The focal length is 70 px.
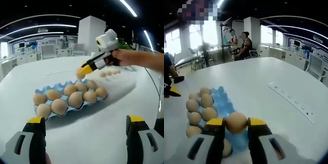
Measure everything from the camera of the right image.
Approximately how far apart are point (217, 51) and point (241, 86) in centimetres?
180.6

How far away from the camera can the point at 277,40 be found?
5193mm

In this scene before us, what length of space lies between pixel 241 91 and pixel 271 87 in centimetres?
15.1

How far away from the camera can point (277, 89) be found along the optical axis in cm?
31.9

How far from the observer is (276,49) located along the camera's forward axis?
2.815 m

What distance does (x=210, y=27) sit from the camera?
2856 mm

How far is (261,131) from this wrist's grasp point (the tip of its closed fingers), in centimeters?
6.6

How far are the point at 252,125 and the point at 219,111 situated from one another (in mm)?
131

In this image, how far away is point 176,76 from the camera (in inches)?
20.75

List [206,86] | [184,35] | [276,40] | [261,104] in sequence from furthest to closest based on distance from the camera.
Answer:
[276,40]
[184,35]
[206,86]
[261,104]

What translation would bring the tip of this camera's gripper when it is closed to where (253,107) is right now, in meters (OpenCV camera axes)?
(0.034, 0.026, 0.110)

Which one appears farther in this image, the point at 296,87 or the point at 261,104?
the point at 296,87

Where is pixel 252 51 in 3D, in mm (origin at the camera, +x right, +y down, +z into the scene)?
(204, -902, 1972)

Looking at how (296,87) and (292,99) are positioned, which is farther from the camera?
(296,87)

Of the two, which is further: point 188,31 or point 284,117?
point 188,31

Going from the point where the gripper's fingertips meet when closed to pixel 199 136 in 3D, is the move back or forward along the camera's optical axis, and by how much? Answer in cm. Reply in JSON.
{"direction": "back", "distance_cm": 8.3}

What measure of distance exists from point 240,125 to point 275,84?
0.319m

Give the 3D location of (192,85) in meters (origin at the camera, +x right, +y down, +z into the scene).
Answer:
(-0.301, 0.017, 0.327)

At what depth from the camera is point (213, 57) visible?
1792mm

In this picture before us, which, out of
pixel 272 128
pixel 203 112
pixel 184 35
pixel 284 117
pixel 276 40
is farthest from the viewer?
pixel 276 40

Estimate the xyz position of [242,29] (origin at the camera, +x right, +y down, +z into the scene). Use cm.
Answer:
(-10.2, -338.0, 370.9)

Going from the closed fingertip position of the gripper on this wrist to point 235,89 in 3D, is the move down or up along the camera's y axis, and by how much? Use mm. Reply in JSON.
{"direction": "up", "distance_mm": 24}

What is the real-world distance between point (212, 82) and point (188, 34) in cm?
436.6

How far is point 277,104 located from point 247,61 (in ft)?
1.739

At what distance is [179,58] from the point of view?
253.7 cm

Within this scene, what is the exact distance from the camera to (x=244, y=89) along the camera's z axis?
1.049 feet

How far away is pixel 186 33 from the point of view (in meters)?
2.208
